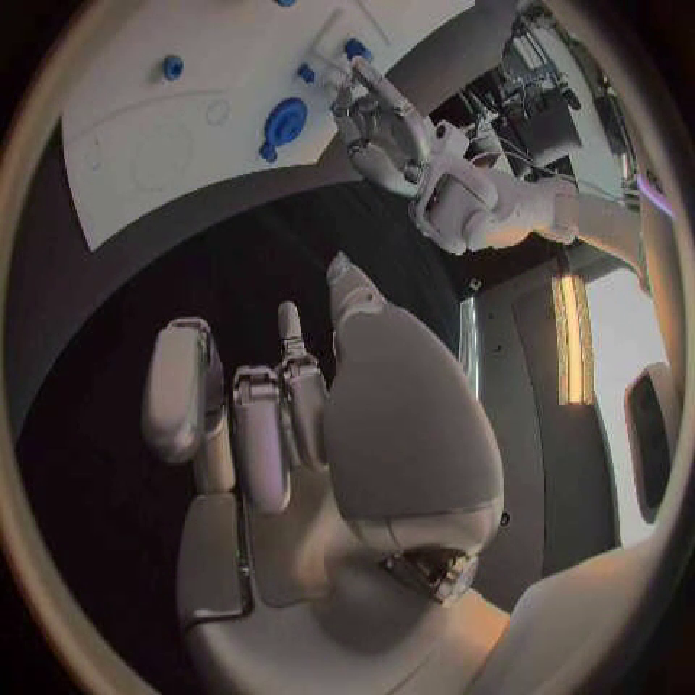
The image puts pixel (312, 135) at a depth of 24.7 centimeters.
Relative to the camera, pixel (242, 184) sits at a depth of 24.6 centimeters.
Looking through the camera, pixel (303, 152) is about 27.6 centimeters away.
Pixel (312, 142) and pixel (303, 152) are 2.1 centimeters apart.
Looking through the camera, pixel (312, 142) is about 26.6 centimeters away.
